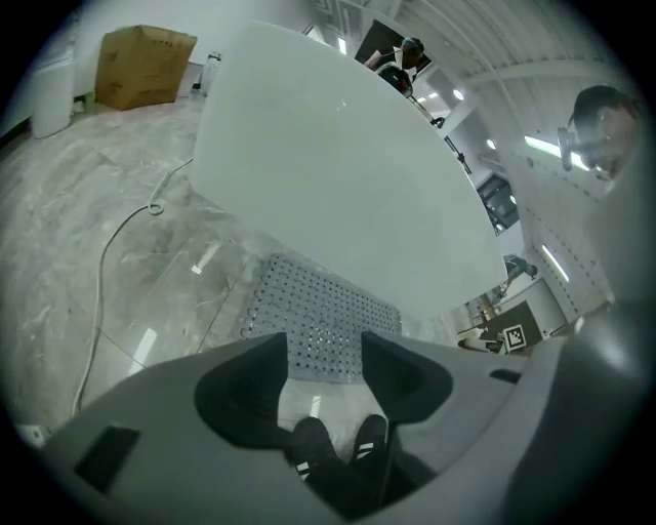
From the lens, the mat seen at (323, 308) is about 51.8 cm away.
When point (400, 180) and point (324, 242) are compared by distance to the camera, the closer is point (400, 180).
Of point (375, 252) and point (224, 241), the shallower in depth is point (224, 241).
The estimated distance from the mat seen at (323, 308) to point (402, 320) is 53.3 cm.
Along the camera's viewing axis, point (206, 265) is 36.2 cm out.
